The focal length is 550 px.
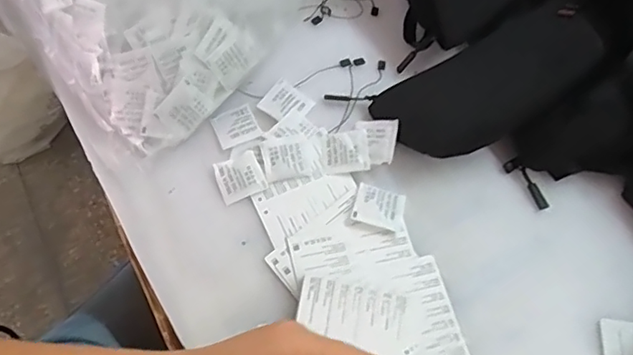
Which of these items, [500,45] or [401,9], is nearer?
[500,45]

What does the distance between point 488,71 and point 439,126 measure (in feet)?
0.213

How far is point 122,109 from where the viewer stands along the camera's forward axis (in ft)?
1.565

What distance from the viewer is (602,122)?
48.0 centimetres

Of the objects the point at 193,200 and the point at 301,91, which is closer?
the point at 193,200

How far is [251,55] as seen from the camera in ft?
1.669

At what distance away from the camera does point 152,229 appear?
0.465 metres

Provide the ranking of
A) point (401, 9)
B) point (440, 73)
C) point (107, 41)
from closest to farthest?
point (107, 41)
point (440, 73)
point (401, 9)

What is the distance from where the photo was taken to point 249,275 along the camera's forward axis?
453mm

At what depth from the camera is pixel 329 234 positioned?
0.468 metres

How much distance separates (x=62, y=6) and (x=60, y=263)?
864 mm

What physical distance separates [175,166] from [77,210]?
87.1 centimetres

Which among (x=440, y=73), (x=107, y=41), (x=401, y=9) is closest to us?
(x=107, y=41)

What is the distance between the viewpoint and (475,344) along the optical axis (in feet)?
1.461

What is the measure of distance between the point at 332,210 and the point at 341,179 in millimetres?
32

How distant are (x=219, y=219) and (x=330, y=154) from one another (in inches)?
4.60

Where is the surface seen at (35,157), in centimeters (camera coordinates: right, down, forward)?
(-70.9, -4.9, 129.6)

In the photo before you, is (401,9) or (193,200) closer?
(193,200)

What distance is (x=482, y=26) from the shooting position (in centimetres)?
52.9

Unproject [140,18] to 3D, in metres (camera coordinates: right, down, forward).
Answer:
(-0.155, -0.141, 0.465)

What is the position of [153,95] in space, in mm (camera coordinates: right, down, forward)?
(-145, -73, 471)

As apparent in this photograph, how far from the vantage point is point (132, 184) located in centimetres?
47.6

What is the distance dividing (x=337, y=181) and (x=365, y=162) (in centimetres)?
3.1
